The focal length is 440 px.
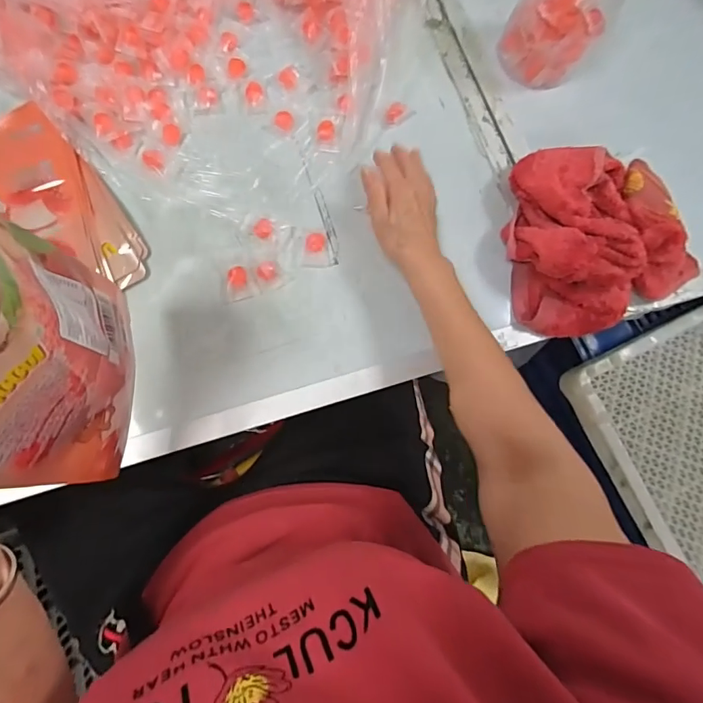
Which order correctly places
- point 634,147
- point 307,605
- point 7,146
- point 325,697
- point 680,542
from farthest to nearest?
1. point 634,147
2. point 680,542
3. point 7,146
4. point 307,605
5. point 325,697

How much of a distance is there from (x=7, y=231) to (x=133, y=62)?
1.225 ft

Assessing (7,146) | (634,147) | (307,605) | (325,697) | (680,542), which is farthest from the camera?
(634,147)

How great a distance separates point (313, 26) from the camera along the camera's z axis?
1.646 ft

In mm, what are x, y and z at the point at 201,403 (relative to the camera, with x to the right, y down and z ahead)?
(-154, 51, 438)

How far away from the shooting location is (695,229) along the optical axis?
0.767 meters

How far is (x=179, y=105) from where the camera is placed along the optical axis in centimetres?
46.9

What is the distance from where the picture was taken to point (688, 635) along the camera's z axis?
0.221m

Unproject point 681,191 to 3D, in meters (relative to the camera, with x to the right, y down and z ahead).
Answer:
(0.536, -0.269, 0.771)

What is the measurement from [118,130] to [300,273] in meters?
0.261

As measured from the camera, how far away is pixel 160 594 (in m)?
0.397

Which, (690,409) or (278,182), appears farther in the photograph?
(690,409)

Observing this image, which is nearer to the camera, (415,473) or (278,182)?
(278,182)

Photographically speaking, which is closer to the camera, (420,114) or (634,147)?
(420,114)

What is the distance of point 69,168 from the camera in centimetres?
43.3

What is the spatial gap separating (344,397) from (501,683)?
0.281 meters

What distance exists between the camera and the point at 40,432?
23.5cm

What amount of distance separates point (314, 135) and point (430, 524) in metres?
0.451

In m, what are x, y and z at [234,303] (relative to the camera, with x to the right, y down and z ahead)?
(-0.126, -0.053, 0.454)

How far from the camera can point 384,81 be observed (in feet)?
1.639

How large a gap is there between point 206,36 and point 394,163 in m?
0.282

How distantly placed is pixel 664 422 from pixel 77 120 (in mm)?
895

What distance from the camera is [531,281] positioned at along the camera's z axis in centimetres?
49.5
